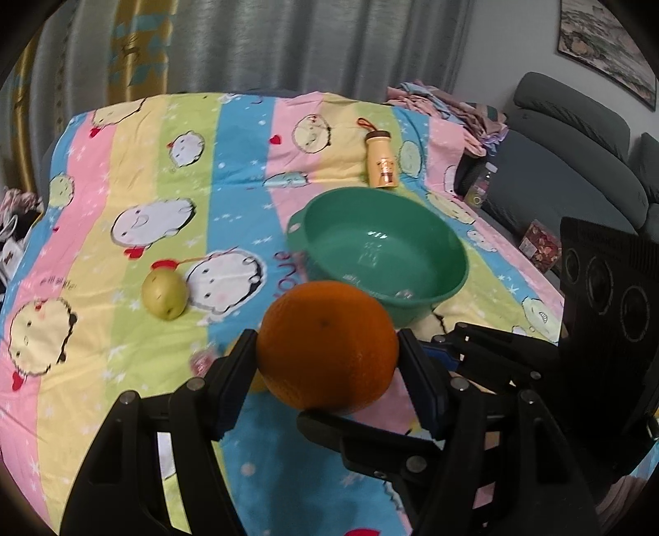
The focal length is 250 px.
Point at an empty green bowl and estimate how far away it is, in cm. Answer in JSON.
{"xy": [412, 313], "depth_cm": 24.0}
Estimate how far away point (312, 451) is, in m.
0.17
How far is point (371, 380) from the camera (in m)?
0.09
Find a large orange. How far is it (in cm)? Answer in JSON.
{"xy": [325, 346], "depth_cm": 9.1}
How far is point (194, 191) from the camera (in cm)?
45.7
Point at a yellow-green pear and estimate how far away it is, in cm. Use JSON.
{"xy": [164, 294], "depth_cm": 21.3}
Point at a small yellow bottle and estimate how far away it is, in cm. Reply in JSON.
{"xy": [383, 159], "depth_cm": 53.0}
